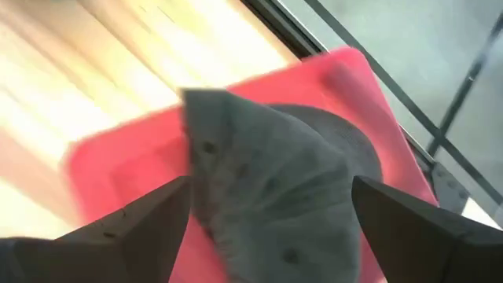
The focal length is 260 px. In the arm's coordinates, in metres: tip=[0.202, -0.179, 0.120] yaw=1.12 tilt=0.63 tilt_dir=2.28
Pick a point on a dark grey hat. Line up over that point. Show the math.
Dark grey hat: pixel (275, 181)
Where the gripper would land: (242, 189)
Gap right in the picture ≈ 0.018 m
Gap up in the picture ≈ 0.006 m
Picture right, in the arm's axes = (cos(yaw), sin(yaw)) = (cos(1.12), sin(1.12)) = (0.436, 0.900)
Picture up, in the arm's axes = (-sin(yaw), cos(yaw)) = (-0.900, 0.436)
Move = gap right × picture right + gap up × picture up = 0.018 × (0.436, 0.900) + 0.006 × (-0.900, 0.436) = (0.002, 0.019) m
Goal = tip + move = (0.202, -0.179) + (0.002, 0.019) = (0.204, -0.160) m
Length of the move = √(0.002² + 0.019²) = 0.019 m
Lined up already (within 0.02 m)? 0.019 < 0.02, so yes
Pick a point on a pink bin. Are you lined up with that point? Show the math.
Pink bin: pixel (111, 158)
Where the gripper would land: (242, 189)
Gap right in the picture ≈ -0.094 m
Gap up in the picture ≈ 0.027 m
Picture right, in the arm's axes = (cos(yaw), sin(yaw)) = (cos(1.12), sin(1.12)) = (0.436, 0.900)
Picture up, in the arm's axes = (-sin(yaw), cos(yaw)) = (-0.900, 0.436)
Move = gap right × picture right + gap up × picture up = -0.094 × (0.436, 0.900) + 0.027 × (-0.900, 0.436) = (-0.065, -0.073) m
Goal = tip + move = (0.202, -0.179) + (-0.065, -0.073) = (0.137, -0.252) m
Length of the move = √((-0.065)² + (-0.073)²) = 0.098 m
Lined up (within 0.02 m)? 0.098 ≥ 0.02, so no
